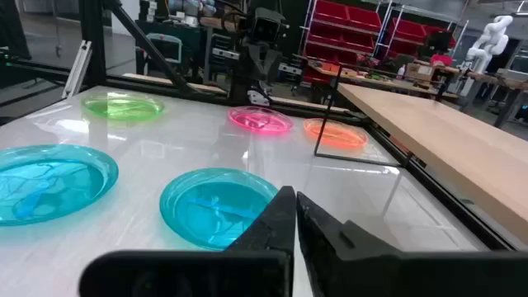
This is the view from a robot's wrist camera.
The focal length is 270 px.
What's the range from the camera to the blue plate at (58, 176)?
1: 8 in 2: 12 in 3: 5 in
2: 12 in
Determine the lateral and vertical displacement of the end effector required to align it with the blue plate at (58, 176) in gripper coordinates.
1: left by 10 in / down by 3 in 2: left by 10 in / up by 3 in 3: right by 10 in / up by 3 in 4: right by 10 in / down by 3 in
1: left by 10 in / down by 3 in
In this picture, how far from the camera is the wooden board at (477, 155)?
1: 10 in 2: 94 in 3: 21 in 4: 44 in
1: 10 in
